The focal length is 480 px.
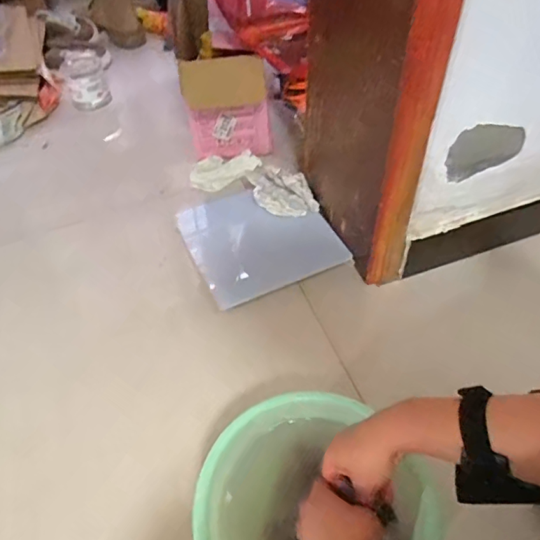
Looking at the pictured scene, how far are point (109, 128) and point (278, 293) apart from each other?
72.0cm

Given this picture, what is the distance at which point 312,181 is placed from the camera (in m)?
0.939

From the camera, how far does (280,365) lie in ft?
2.485

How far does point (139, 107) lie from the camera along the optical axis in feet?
5.123

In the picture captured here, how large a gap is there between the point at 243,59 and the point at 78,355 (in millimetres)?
598

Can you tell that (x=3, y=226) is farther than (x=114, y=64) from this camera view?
No

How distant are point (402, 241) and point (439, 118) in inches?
8.53

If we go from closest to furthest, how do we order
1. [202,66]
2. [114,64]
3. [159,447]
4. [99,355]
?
[159,447] → [99,355] → [202,66] → [114,64]

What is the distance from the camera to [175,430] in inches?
28.01

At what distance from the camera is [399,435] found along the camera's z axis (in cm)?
44.1

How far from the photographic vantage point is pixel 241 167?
103.6 centimetres

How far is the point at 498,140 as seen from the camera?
0.690 m

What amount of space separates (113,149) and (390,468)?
3.585 feet

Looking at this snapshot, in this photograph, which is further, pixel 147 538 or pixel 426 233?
pixel 426 233

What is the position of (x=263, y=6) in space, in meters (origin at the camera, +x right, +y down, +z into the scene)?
(-0.010, -0.418, 0.766)

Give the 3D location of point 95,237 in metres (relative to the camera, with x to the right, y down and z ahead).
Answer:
(-0.345, -0.065, 0.959)

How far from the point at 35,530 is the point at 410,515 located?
473mm

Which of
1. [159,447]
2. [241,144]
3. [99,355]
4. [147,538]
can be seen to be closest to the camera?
[147,538]

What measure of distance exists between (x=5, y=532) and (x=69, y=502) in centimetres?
8.3

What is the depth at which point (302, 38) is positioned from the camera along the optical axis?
0.781m

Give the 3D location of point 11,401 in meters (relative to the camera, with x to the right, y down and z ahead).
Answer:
(-0.398, 0.202, 0.744)

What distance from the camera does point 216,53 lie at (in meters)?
0.915
